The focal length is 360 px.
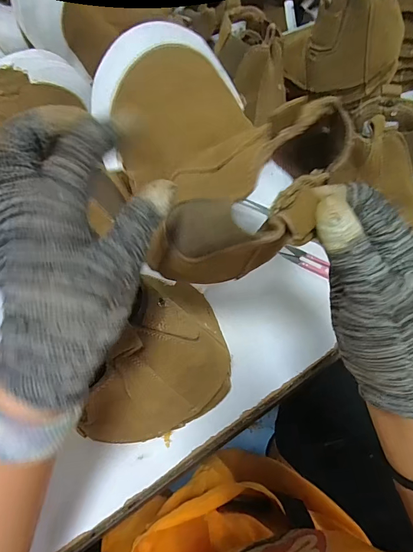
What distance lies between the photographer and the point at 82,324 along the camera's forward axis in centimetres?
18.1

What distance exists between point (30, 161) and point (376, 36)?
0.50 meters

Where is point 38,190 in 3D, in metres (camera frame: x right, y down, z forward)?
(-0.083, -0.042, 0.177)

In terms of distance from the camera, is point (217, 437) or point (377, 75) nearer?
point (217, 437)

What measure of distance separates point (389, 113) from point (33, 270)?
0.42 m

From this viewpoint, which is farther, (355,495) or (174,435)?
(355,495)

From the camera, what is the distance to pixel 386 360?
0.20 m

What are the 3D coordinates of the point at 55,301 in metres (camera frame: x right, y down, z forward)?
(-0.072, 0.012, 0.173)

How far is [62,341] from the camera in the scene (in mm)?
178

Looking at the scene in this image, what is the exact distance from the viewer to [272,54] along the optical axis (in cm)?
45.4

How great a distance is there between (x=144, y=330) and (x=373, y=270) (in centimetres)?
17.3

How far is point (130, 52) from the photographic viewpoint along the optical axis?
34.6cm

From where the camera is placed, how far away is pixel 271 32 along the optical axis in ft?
1.40

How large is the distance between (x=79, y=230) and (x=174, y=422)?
0.23 m

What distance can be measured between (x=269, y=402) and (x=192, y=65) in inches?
13.42

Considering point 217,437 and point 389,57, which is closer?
point 217,437

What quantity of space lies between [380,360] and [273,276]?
10.52 inches

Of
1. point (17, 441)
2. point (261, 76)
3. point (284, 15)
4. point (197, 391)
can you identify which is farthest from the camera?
point (284, 15)

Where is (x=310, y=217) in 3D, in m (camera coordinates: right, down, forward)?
(0.061, -0.034, 0.211)

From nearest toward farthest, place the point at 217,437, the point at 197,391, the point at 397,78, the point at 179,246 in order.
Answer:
the point at 179,246 < the point at 197,391 < the point at 217,437 < the point at 397,78

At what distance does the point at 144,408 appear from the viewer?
314mm

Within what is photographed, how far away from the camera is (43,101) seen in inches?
20.51

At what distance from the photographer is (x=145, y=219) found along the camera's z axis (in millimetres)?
202
